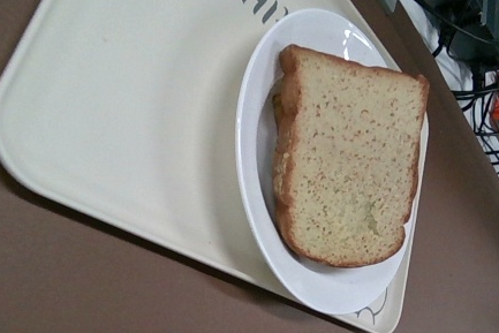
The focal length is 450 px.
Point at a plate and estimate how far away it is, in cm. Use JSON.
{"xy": [333, 290], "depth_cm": 33.7}
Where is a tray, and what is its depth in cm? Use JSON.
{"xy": [113, 104], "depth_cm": 23.2}
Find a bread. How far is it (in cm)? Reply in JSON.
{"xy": [348, 115], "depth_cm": 31.0}
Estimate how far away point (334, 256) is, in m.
0.32
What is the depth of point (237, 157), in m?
0.26
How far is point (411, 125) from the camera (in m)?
0.33
